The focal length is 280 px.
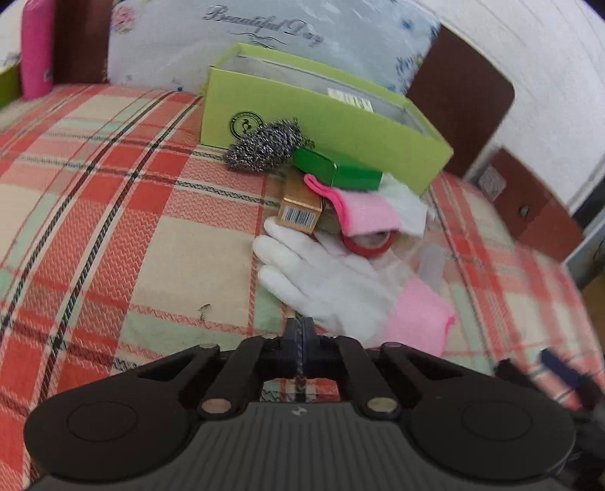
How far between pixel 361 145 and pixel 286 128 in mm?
88

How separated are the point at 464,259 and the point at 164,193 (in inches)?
13.50

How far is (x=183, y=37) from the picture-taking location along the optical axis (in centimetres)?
29.1

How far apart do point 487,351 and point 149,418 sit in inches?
11.81

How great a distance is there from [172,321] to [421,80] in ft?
1.52

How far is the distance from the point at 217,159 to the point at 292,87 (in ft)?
0.34

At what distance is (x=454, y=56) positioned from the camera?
1.025ft

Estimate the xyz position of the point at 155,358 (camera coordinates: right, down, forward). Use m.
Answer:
(-0.082, 0.059, 0.139)

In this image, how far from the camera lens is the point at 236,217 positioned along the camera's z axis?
0.23 m

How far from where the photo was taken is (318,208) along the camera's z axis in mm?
211

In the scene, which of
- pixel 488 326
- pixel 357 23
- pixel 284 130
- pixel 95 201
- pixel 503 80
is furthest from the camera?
pixel 503 80

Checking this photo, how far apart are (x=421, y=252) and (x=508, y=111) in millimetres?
392

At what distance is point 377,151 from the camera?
28.0 cm

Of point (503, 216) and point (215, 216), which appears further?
point (503, 216)

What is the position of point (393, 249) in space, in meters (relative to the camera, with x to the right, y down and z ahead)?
(0.089, -0.006, 0.255)

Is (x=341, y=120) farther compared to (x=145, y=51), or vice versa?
(x=145, y=51)

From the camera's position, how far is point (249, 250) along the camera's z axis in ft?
0.69

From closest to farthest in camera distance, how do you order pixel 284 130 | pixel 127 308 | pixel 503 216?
1. pixel 127 308
2. pixel 284 130
3. pixel 503 216

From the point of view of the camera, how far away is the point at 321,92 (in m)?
0.36

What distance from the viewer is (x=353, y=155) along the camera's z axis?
28.5 centimetres

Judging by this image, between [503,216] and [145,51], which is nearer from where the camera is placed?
[145,51]

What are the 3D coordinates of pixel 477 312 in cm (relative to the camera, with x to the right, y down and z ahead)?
(19.7, 6.3, 26.0)

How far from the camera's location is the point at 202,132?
0.26m
